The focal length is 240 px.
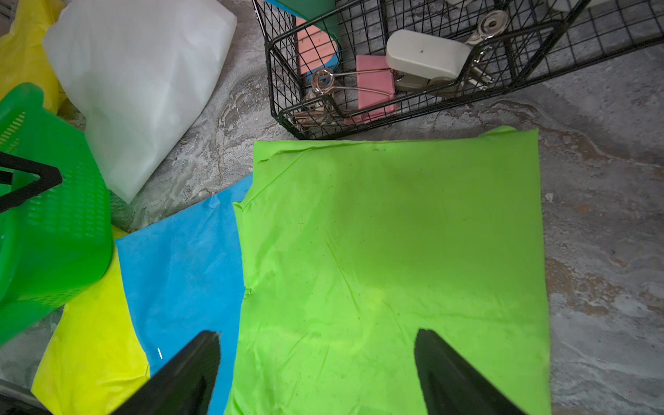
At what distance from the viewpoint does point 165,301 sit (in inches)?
10.11

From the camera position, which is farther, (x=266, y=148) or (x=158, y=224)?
(x=158, y=224)

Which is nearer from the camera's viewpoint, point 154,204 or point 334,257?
point 334,257

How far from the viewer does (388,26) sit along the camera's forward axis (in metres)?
0.24

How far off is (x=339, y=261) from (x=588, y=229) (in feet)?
0.62

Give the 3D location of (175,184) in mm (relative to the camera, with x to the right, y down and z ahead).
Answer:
(-210, -29, 312)

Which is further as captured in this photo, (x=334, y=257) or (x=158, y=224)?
(x=158, y=224)

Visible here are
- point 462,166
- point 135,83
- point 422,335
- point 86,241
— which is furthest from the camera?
point 135,83

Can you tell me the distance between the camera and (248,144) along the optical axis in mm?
284

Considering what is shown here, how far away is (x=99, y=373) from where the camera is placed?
268 millimetres

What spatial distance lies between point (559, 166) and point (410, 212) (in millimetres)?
127

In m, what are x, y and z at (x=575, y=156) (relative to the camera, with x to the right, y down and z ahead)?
(0.191, -0.037, 0.196)

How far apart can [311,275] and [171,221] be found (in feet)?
0.63

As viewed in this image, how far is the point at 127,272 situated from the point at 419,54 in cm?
37.5

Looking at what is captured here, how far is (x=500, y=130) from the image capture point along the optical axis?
0.633ft

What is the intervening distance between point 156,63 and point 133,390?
360mm

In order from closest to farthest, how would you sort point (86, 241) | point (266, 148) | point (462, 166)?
point (462, 166)
point (266, 148)
point (86, 241)

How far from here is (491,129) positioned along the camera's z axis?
7.69 inches

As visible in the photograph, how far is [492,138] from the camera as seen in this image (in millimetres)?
188

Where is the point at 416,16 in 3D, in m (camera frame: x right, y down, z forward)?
(0.082, -0.173, 0.236)

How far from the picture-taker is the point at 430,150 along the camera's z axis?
7.57 inches

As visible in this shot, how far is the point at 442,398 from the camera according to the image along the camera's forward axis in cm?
8.1

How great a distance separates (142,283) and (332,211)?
24.6 cm
